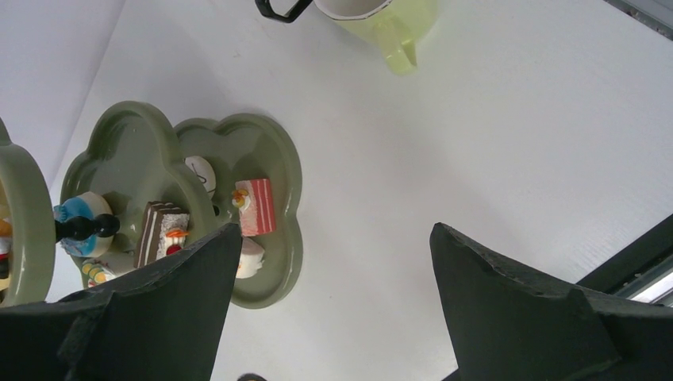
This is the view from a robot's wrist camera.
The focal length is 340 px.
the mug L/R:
Right.
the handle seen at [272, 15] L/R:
Left.
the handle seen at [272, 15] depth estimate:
0.308 meters.
